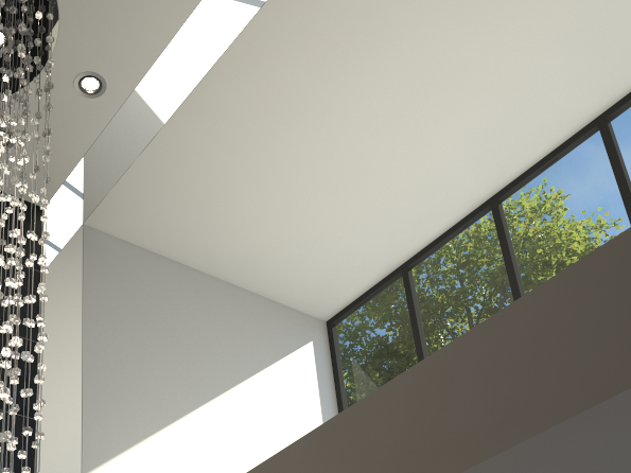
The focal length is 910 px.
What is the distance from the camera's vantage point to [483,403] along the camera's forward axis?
3.15 m

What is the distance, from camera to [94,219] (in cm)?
654

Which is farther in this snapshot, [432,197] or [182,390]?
[432,197]

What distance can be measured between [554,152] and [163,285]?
2.82m

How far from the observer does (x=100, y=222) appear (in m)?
6.57

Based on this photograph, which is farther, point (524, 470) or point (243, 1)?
point (243, 1)

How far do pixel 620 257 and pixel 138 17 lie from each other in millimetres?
3331

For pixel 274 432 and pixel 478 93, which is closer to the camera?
pixel 478 93

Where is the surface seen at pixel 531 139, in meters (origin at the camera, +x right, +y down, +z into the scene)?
(1.41, -0.59, 6.52)

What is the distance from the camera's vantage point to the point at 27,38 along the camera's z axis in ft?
17.7

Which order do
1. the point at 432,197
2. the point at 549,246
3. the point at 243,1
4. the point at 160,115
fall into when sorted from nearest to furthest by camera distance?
1. the point at 243,1
2. the point at 160,115
3. the point at 549,246
4. the point at 432,197

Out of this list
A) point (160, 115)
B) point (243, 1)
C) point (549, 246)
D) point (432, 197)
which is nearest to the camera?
point (243, 1)

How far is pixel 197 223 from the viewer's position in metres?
6.71

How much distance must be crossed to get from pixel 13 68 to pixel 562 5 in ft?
10.2

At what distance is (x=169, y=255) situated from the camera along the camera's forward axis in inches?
273

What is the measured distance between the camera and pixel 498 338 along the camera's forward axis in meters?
3.21

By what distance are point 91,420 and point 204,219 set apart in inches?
69.4

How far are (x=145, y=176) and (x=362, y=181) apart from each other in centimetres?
148

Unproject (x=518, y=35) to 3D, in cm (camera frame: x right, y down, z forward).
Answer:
(115, -110, 587)

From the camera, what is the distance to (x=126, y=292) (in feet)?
21.2

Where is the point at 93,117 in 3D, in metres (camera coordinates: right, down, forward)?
(-1.37, -0.72, 5.87)

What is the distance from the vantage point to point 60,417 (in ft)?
17.9

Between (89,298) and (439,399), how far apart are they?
3.50m
